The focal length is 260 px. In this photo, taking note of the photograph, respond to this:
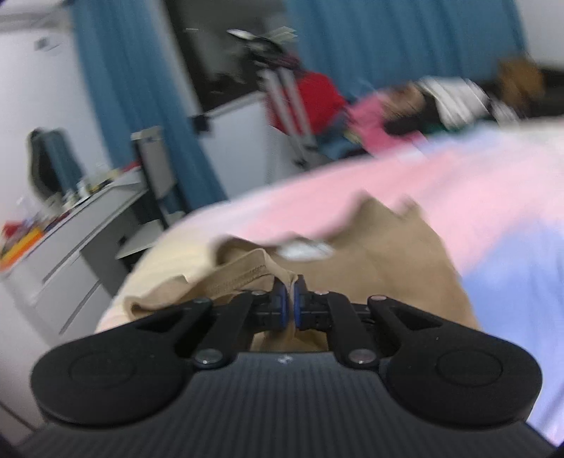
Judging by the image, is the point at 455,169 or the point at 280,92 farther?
the point at 280,92

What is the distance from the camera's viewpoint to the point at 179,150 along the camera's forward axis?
1.62 m

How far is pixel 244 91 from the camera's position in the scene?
1639 millimetres

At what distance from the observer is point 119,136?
1.61m

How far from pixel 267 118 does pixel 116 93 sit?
3.859ft

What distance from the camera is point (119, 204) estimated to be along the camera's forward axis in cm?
127.8

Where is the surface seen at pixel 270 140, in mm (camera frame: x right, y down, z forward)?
(-108, -530, 1650)

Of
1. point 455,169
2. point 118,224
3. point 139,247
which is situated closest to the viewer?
point 455,169

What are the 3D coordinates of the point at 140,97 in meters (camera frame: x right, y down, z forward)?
(-1.019, -0.862, 1.467)

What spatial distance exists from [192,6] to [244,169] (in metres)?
1.34

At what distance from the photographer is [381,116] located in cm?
117.6

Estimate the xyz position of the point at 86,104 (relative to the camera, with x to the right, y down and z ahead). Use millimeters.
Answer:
(-1561, -915, 1443)

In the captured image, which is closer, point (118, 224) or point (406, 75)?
point (406, 75)

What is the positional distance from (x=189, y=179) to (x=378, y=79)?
139.0cm

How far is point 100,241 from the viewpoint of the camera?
1366 mm

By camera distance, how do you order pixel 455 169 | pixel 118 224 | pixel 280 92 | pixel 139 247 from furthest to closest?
pixel 118 224 → pixel 139 247 → pixel 280 92 → pixel 455 169

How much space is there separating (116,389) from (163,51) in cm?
191.6

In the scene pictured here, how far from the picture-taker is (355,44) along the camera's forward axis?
1243mm

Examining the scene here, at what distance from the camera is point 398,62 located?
4.221ft

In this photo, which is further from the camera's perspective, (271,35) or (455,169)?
(271,35)

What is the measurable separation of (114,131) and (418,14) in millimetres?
2263

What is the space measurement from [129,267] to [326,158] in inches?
51.40

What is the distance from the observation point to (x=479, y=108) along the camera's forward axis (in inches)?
33.55
